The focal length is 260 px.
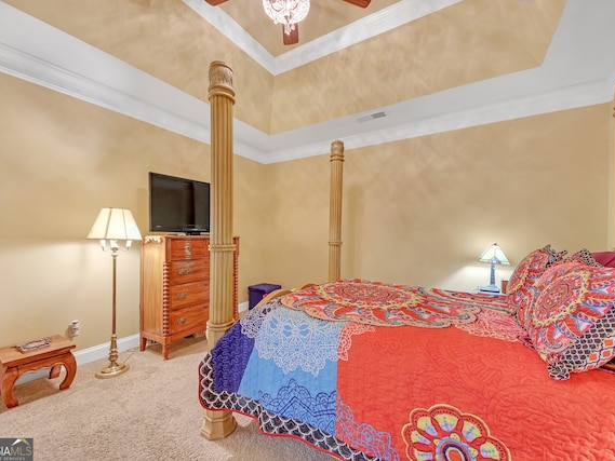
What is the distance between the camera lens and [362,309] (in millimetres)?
1471

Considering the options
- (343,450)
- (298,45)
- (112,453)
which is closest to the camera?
(343,450)

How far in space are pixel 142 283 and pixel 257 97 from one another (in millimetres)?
2559

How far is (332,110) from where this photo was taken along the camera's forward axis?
3.14 m

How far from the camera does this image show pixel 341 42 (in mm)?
2779

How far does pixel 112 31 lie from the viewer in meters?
2.00

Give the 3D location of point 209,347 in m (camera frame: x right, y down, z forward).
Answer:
(-0.58, 0.69, 1.52)

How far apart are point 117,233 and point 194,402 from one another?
1511mm

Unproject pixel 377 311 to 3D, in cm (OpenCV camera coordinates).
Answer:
(40, 45, 144)

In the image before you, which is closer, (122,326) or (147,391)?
(147,391)

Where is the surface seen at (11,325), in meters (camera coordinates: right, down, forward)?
(-2.34, 0.75, 2.06)

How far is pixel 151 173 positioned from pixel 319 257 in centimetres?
243

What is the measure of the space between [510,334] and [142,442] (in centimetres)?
204

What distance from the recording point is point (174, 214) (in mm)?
2866

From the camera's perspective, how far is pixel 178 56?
94.6 inches

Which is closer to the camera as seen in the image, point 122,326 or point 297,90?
point 122,326

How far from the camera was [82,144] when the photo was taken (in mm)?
2402

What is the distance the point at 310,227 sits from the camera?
405 cm

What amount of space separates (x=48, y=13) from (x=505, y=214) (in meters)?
4.24

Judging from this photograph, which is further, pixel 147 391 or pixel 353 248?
pixel 353 248

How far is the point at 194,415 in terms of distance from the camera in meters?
1.72

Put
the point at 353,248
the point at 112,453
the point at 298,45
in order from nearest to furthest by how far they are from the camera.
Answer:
the point at 112,453, the point at 298,45, the point at 353,248

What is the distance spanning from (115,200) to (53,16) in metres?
1.44
